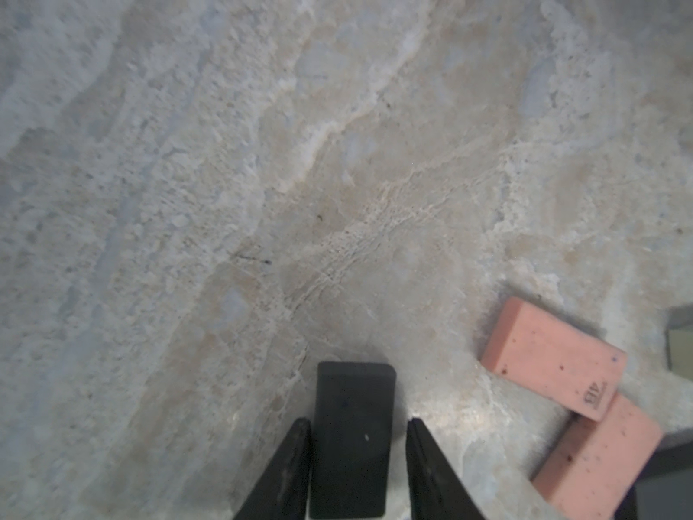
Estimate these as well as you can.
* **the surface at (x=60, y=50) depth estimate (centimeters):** 8.7
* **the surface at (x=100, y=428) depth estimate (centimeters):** 9.4
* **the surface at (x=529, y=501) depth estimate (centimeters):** 10.4
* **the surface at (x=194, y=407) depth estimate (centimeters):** 9.5
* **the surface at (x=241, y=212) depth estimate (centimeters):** 9.3
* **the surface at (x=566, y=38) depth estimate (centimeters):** 9.6
